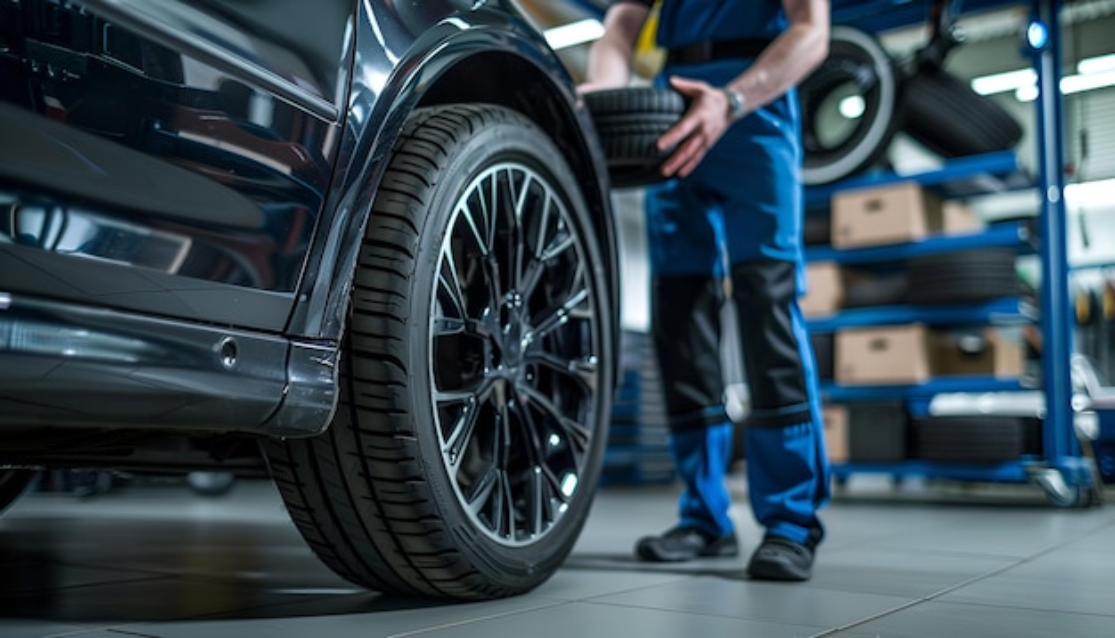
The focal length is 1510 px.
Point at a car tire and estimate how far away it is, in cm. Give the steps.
Position in the image: (462, 369)
Edges: (426, 594), (504, 109)
Size in the image = √((504 - 426)² + (594 - 109)²) = 491 px
True size ≈ 72.2 cm
Distance = focal length × true size / size in the image = 1510 × 72.2 / 491 = 222.0 cm
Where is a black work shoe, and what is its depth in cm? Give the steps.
Position in the image: (684, 546)
Edges: (634, 548), (738, 544)
Size in the image = √((738 - 634)² + (548 - 544)²) = 104 px
True size ≈ 19.3 cm
Distance = focal length × true size / size in the image = 1510 × 19.3 / 104 = 280.2 cm
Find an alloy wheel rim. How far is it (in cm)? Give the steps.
Position in the image: (515, 355)
Edges: (512, 163), (519, 544)
Size in the image = √((519 - 512)² + (544 - 163)²) = 381 px
True size ≈ 58.8 cm
Distance = focal length × true size / size in the image = 1510 × 58.8 / 381 = 233.0 cm
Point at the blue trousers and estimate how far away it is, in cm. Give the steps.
Position in the image: (765, 291)
Edges: (722, 63), (772, 533)
Size in the image = √((772 - 722)² + (533 - 63)²) = 473 px
True size ≈ 86.4 cm
Distance = focal length × true size / size in the image = 1510 × 86.4 / 473 = 275.8 cm
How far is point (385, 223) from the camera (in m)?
2.094
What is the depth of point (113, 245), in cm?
176.1
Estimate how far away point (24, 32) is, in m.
1.683
